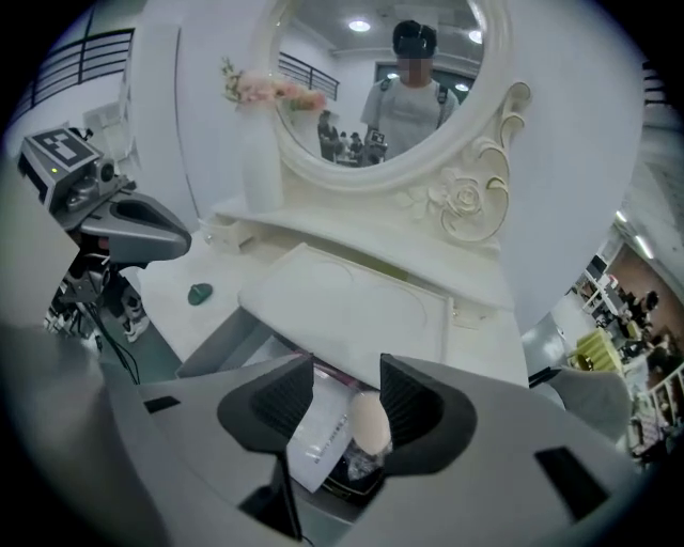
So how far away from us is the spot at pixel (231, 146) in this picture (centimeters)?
approx. 40.5cm
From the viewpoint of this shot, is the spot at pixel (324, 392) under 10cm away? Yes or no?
no
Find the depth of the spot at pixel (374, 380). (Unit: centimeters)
approx. 12.5cm
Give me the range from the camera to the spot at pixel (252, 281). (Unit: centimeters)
approx. 19.1cm
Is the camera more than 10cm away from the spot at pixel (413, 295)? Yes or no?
yes
